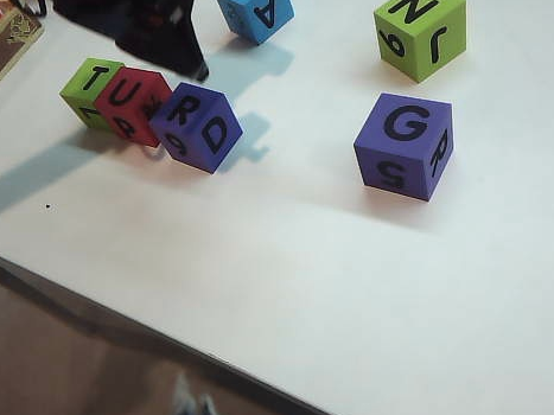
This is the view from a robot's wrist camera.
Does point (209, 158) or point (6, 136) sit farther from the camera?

point (6, 136)

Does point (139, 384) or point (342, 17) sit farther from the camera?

point (139, 384)

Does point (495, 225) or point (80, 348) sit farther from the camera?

point (80, 348)

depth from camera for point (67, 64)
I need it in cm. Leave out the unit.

63.4

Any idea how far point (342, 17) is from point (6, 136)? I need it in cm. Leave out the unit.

38.8

